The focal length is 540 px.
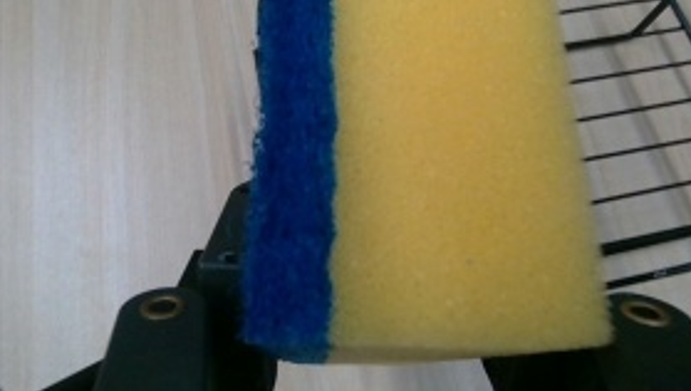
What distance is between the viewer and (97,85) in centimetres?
25.8

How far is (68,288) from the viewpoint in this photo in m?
0.226

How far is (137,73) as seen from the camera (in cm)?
26.2

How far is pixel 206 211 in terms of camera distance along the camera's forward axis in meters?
0.242

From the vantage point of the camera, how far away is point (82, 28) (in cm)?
26.8

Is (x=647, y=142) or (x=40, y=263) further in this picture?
(x=647, y=142)

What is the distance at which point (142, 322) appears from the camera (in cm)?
6.9

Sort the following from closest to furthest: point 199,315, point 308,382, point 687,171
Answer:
1. point 199,315
2. point 308,382
3. point 687,171

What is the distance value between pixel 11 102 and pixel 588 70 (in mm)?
290

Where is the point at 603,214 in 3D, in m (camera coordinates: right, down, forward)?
(0.119, 0.008, 0.257)

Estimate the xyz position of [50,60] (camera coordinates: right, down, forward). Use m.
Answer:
(-0.148, -0.068, 0.260)

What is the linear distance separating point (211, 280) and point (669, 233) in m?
0.242

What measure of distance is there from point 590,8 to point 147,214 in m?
0.253

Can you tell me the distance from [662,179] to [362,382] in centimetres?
17.3

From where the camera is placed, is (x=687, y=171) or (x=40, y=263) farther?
(x=687, y=171)

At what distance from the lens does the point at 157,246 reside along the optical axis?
235 millimetres

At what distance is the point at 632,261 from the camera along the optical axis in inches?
9.86

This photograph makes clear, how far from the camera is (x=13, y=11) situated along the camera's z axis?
26.8cm

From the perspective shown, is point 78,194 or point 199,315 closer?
point 199,315

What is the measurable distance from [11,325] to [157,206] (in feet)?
0.252

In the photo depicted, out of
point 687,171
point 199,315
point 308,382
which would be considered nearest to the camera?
point 199,315

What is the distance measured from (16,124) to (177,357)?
237 mm

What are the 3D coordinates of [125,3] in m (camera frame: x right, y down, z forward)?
(-0.116, -0.101, 0.274)
